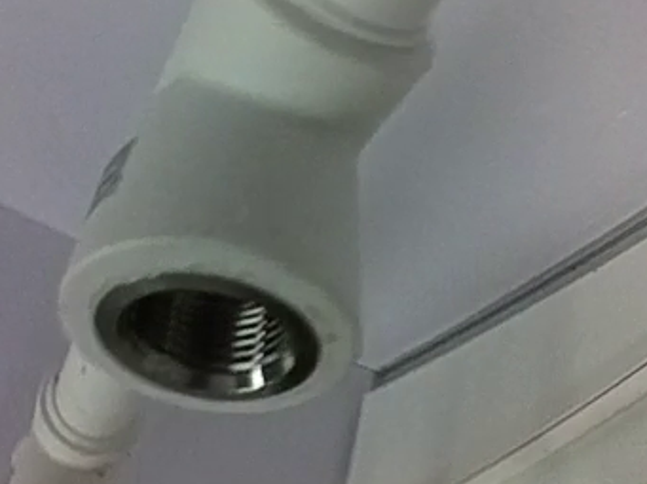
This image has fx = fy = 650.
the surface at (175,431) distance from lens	33.7 inches
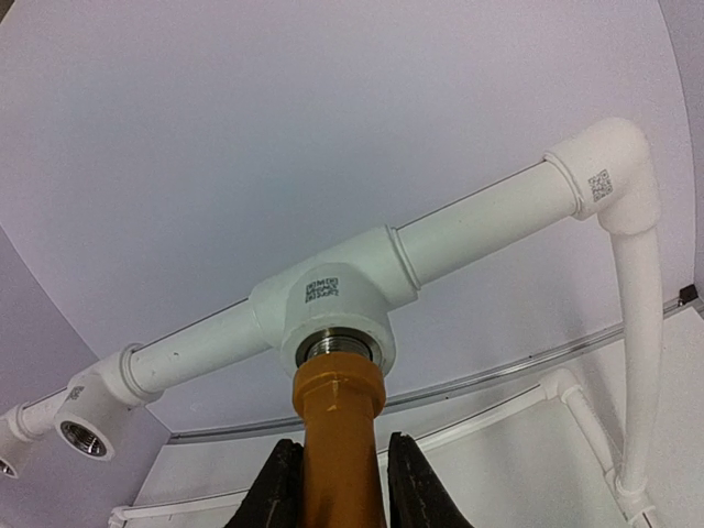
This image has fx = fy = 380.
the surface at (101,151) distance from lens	18.5 inches
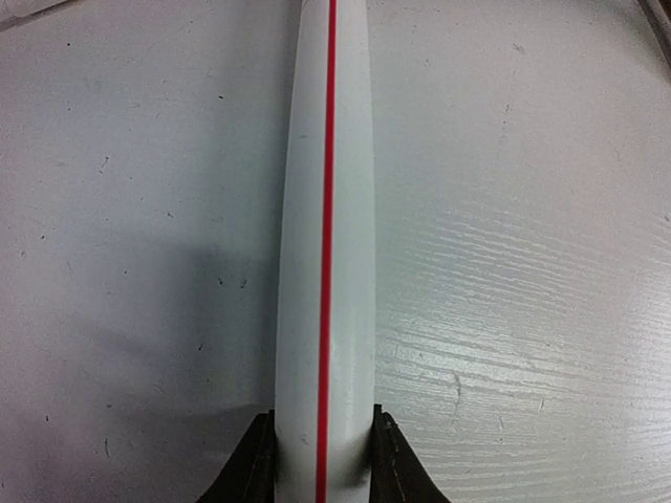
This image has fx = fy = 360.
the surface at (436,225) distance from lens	4.4 inches
